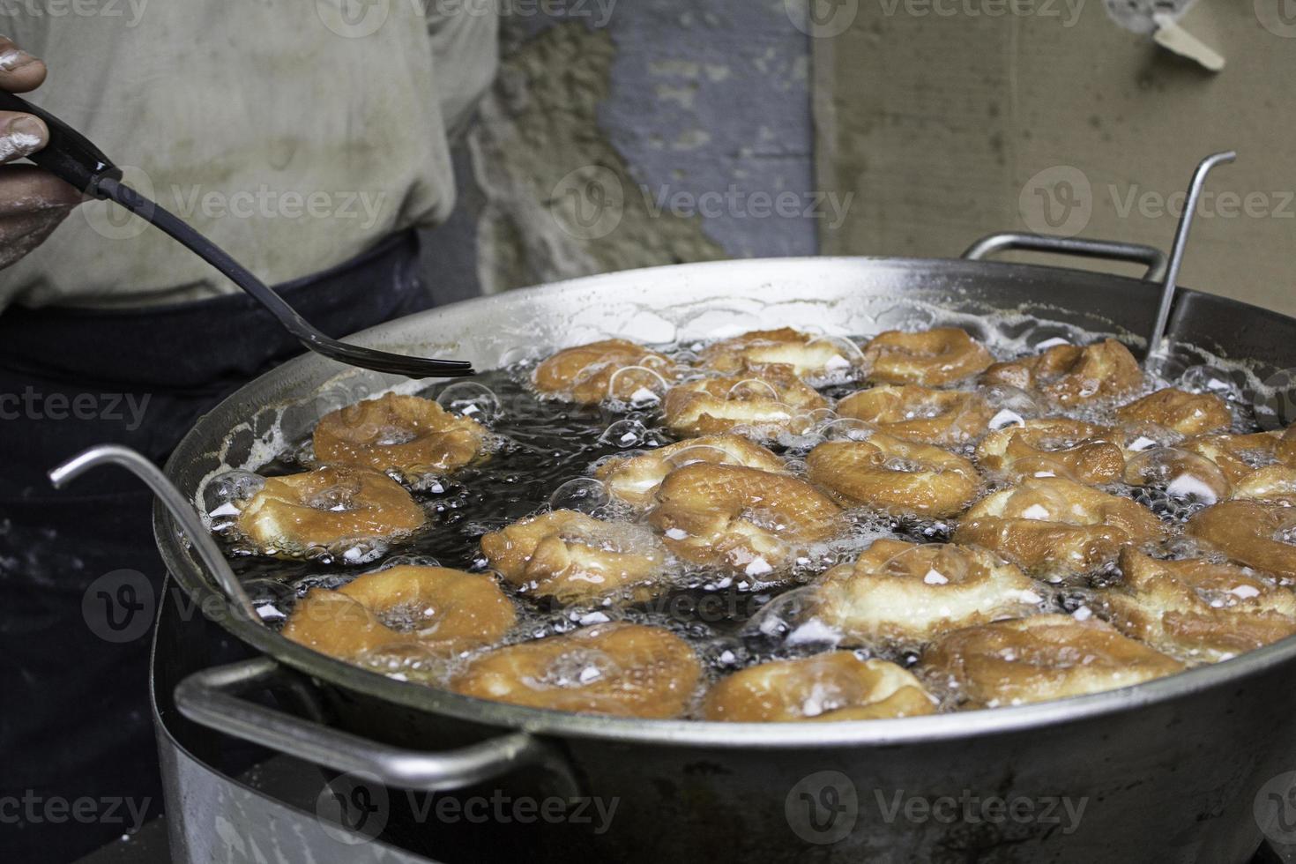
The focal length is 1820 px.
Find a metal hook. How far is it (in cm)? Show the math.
Position in the image: (1180, 251)
Opposite edges: (1146, 366), (1210, 156)
Span in the image = sqrt((1210 - 1146)^2 + (366 - 156)^2) = 220 px
Real span ≈ 13.6 cm
Depth = focal length * real span / span in the image = 1820 * 13.6 / 220 = 112.5 cm
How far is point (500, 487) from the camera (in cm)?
99.9
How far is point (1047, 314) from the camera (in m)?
1.214
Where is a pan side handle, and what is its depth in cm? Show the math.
Position in the image: (346, 748)
Opposite edges: (175, 697), (568, 783)
Span in the image = sqrt((568 - 175)^2 + (783 - 697)^2) = 402 px
Real span ≈ 14.9 cm
Depth = focal length * real span / span in the image = 1820 * 14.9 / 402 = 67.5 cm
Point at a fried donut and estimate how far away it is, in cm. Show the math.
Position in the image: (1042, 659)
Opposite edges: (923, 662), (1182, 665)
Span in the image = sqrt((1182 - 923)^2 + (665 - 662)^2) = 259 px
Real span ≈ 10.9 cm
Depth = focal length * real span / span in the image = 1820 * 10.9 / 259 = 76.6 cm
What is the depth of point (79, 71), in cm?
122.3
